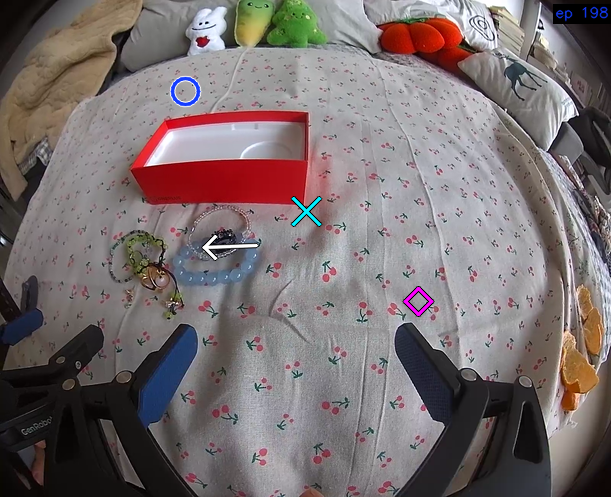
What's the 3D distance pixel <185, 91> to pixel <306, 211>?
about 39.2 centimeters
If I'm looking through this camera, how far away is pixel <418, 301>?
about 17.9 centimeters
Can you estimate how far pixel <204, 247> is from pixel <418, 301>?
about 19.8 centimeters
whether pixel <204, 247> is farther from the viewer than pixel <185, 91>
no
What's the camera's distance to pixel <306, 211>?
about 22.7 centimeters
